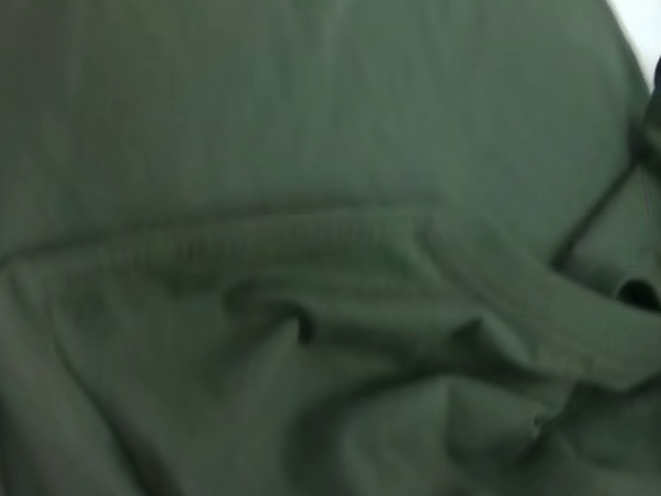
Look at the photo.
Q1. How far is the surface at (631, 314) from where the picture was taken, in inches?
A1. 17.7

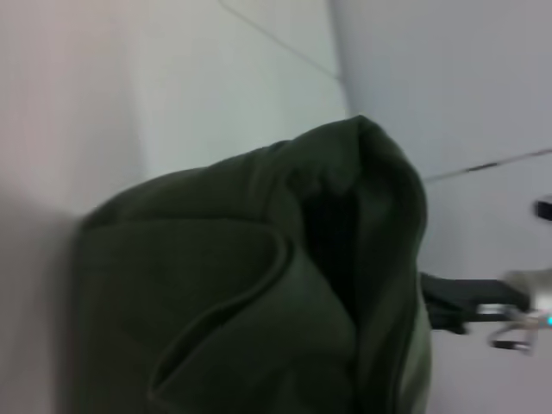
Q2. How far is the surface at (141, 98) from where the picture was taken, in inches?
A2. 15.7

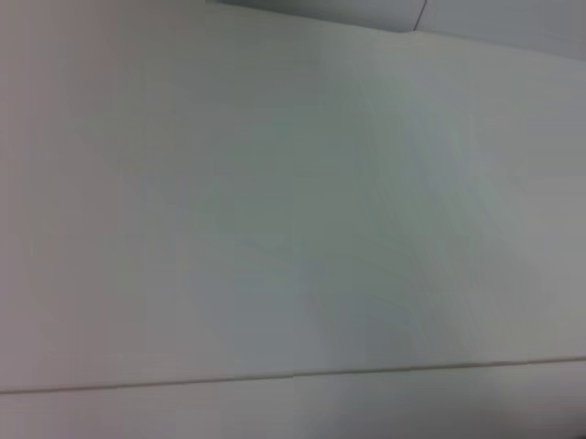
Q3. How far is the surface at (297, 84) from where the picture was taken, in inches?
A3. 23.8

